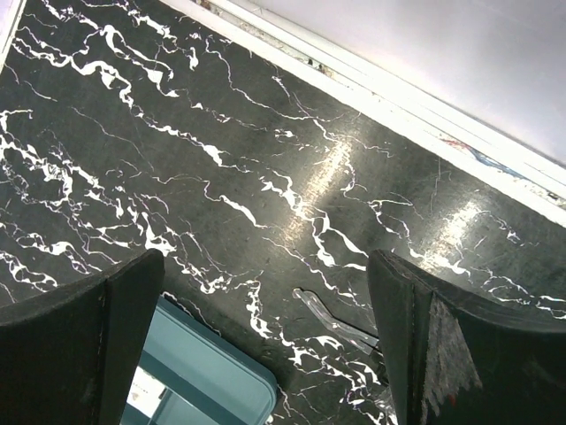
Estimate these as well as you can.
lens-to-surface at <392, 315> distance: 11.8 centimetres.
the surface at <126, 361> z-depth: 11.0 centimetres.
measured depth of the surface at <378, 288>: 13.3 centimetres.
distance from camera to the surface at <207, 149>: 37.5 centimetres.
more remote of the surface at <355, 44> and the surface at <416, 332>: The surface at <355, 44>.
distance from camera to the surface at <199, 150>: 37.8 centimetres.
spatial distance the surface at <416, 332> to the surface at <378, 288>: 3.4 centimetres.
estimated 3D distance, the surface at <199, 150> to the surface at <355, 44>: 19.1 centimetres.
